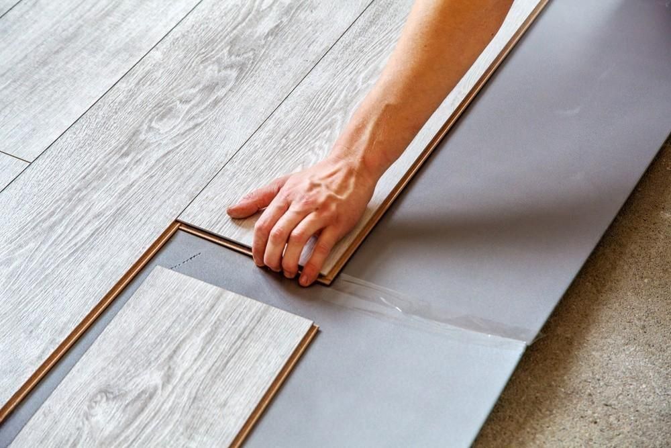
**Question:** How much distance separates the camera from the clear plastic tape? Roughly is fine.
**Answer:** 1.4 meters

